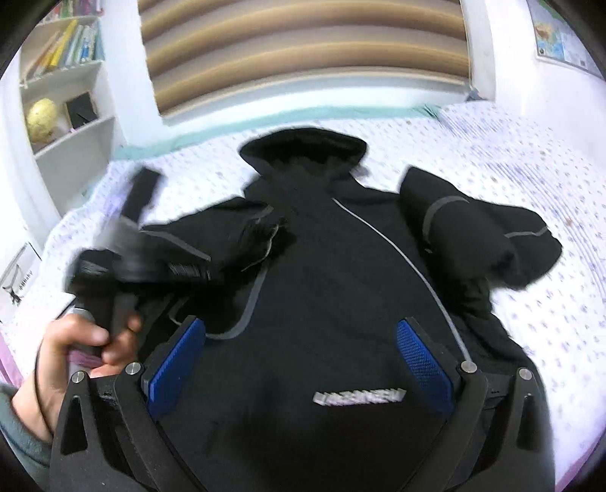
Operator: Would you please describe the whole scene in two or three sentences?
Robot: A black garment with light piping lies spread out on a bed with a white, small-patterned cover, beneath a window with a striped brown and beige shade. On the left, a hand holds a dark device, and shelves with books stand in the corner behind it. Two dark gripper jaws with blue pads reach in from the bottom of the view.
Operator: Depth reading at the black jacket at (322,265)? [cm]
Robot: Close to 29.2 centimetres.
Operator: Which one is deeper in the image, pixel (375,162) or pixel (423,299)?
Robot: Pixel (375,162), by depth.
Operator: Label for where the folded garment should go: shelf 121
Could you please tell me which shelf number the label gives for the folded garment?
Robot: Shelf 121
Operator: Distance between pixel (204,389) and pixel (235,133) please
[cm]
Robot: About 89.2 centimetres, straight-line.
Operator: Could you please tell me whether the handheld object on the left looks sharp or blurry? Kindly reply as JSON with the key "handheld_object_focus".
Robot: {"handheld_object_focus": "blurry"}
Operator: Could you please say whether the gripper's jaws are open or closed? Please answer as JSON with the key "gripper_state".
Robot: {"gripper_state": "open"}
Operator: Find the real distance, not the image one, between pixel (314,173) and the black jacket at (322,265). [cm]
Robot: 23.6 centimetres or so.
